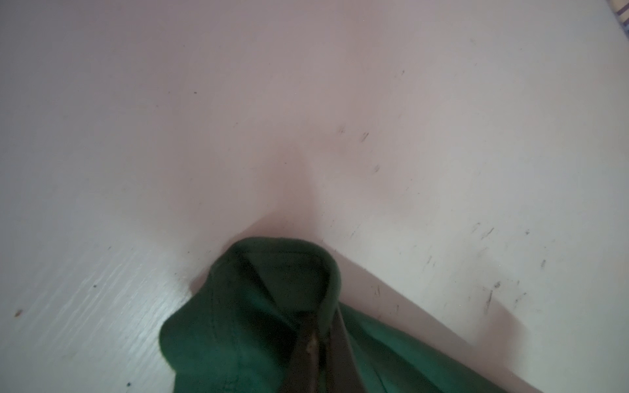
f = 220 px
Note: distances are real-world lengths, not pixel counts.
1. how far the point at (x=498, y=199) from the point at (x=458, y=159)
0.042 m
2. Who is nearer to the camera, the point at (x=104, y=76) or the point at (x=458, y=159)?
the point at (x=104, y=76)
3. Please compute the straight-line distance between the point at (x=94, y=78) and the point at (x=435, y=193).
0.177 m
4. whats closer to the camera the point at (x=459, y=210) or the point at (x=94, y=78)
the point at (x=94, y=78)
